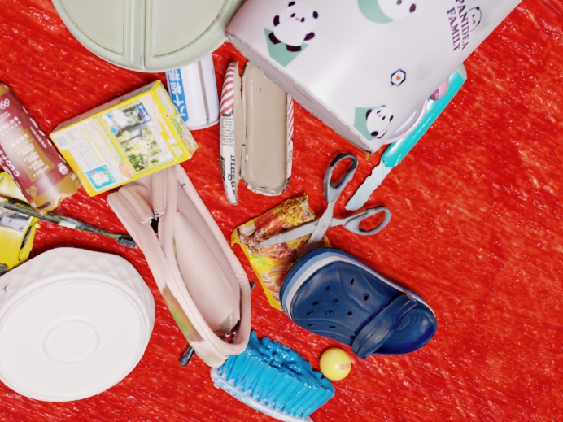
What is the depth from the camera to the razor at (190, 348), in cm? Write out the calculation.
Edges: (253, 286), (178, 363)
Physical size across the view ≈ 13.2 cm
Apparent size = √((253 - 178)² + (363 - 286)²) = 107 px
Focal length ≈ 750 px
Distance from the camera = focal length × physical size / apparent size = 750 × 13.2 / 107 = 92.5 cm
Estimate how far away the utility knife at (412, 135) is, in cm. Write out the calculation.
Edges: (465, 70), (346, 209)
Physical size across the view ≈ 21.7 cm
Apparent size = √((465 - 346)² + (209 - 70)²) = 183 px
Distance from the camera = focal length × physical size / apparent size = 750 × 21.7 / 183 = 88.9 cm
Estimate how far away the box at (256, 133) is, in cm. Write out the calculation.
Edges: (236, 61), (236, 204)
Physical size across the view ≈ 15.8 cm
Apparent size = 204 - 61 = 143 px
Distance from the camera = focal length × physical size / apparent size = 750 × 15.8 / 143 = 82.9 cm
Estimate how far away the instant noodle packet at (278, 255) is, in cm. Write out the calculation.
Edges: (231, 232), (281, 309)
Physical size across the view ≈ 11.1 cm
Apparent size = √((281 - 231)² + (309 - 232)²) = 92 px
Distance from the camera = focal length × physical size / apparent size = 750 × 11.1 / 92 = 90.5 cm
